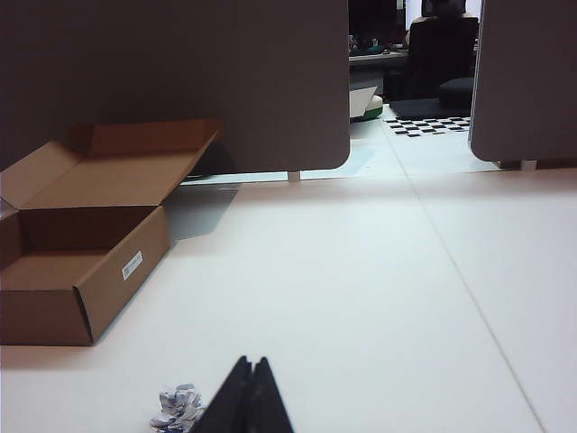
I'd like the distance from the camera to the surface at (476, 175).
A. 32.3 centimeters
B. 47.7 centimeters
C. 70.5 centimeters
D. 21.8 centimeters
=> C
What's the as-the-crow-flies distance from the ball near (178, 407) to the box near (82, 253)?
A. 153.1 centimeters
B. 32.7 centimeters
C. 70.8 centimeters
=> B
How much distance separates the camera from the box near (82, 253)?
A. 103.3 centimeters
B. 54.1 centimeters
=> B
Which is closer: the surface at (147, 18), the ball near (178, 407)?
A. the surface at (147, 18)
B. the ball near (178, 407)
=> B
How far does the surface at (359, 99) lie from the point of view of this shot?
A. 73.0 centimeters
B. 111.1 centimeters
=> B
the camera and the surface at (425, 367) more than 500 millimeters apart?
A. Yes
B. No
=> B
